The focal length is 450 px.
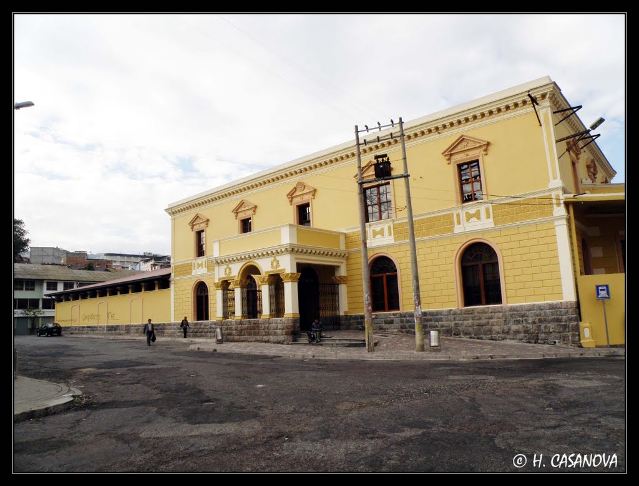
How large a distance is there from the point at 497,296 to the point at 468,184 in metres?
4.83

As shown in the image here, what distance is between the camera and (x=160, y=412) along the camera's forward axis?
23.6 ft

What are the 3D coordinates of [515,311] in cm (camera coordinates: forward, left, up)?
(1716, -739, -257)

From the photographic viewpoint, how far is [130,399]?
8.38 meters

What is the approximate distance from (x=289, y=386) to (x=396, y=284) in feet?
40.3

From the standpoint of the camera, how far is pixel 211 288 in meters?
28.5

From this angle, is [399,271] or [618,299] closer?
[618,299]

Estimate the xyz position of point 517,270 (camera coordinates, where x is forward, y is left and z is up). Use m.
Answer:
(17.45, -7.58, -1.05)

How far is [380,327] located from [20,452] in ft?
54.6

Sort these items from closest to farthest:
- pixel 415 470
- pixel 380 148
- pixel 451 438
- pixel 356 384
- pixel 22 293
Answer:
pixel 415 470 → pixel 451 438 → pixel 356 384 → pixel 380 148 → pixel 22 293

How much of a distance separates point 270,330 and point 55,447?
15339mm

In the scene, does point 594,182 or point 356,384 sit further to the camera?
point 594,182

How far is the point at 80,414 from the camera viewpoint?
7.24 meters

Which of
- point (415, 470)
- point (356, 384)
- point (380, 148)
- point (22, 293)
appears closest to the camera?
point (415, 470)

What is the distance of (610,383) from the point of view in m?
8.36

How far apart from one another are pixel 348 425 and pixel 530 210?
14209mm

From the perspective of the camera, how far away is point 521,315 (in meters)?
17.0

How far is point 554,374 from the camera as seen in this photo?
381 inches

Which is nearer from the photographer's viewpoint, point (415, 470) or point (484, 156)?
point (415, 470)

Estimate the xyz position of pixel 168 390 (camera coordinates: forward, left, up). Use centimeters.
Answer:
(915, 303, -298)

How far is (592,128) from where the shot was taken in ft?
57.5

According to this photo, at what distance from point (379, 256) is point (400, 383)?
12656 millimetres

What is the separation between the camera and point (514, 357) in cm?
1356
